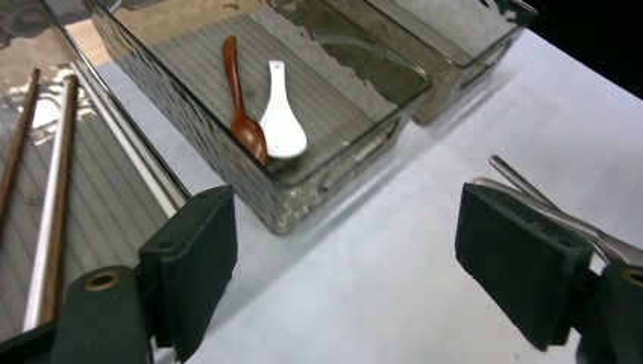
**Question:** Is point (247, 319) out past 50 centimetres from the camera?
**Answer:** No.

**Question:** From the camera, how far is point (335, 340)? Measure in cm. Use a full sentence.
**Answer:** Seen from the camera, point (335, 340) lies at a depth of 21.9 centimetres.

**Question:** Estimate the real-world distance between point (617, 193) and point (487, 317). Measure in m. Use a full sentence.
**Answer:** Taking depth into account, point (617, 193) and point (487, 317) are 0.214 metres apart.

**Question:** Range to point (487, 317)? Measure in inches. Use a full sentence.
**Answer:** Point (487, 317) is at a depth of 9.5 inches.

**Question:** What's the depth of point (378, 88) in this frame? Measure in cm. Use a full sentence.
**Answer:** The z-distance from the camera to point (378, 88) is 29.5 centimetres.

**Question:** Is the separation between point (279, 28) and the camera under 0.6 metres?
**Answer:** Yes.

